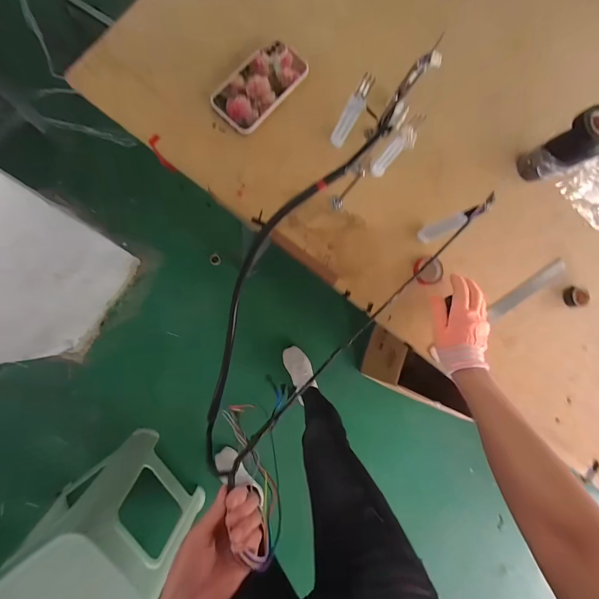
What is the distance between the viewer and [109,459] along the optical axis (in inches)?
35.68

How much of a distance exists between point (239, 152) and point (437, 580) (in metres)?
1.283

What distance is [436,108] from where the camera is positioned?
0.610 m

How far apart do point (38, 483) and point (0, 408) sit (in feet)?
1.086

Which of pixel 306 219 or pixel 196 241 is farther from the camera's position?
pixel 196 241

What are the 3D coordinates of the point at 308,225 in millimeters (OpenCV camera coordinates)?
(14, -120, 490)

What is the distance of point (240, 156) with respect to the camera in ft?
1.551

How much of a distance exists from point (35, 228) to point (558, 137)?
3.200 feet

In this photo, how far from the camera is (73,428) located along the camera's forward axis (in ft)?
3.682

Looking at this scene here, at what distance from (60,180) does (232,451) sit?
118.4 centimetres

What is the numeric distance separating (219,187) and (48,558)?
0.858 m

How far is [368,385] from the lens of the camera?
122.2 centimetres

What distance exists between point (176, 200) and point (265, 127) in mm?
727

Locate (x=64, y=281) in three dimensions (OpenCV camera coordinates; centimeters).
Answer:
(-58.7, -4.4, 75.7)

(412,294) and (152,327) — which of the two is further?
(152,327)

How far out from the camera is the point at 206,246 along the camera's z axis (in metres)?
1.155

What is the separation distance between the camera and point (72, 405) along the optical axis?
1107mm

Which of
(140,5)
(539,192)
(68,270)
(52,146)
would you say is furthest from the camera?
(52,146)

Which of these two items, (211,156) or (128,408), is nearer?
(211,156)

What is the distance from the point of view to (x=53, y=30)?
3.337 ft

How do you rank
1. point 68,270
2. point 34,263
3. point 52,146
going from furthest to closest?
point 52,146 > point 68,270 > point 34,263

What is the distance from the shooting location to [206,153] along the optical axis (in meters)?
0.466

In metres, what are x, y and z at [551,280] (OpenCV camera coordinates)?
(0.479, -0.036, 0.576)
